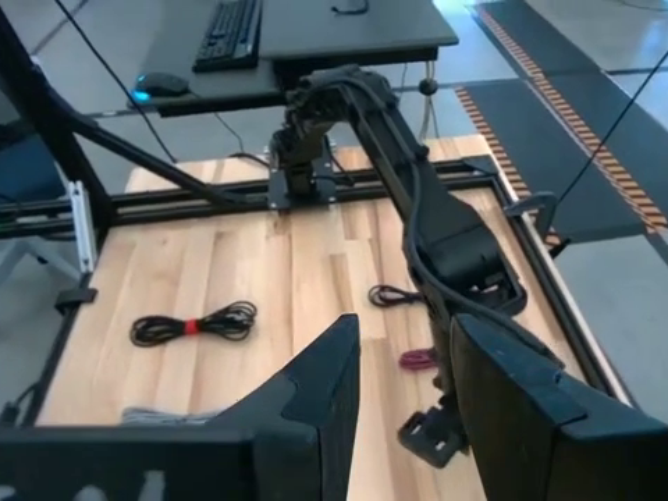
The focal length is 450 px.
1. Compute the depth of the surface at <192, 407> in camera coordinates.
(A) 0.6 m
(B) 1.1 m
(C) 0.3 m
(A) 0.6 m
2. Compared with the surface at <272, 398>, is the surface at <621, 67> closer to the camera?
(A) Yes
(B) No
(B) No
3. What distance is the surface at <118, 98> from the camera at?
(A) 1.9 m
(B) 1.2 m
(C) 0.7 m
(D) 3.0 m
(D) 3.0 m
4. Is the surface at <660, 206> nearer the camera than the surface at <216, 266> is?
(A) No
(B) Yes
(A) No
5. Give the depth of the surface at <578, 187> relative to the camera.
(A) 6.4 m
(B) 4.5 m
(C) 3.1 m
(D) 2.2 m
(D) 2.2 m
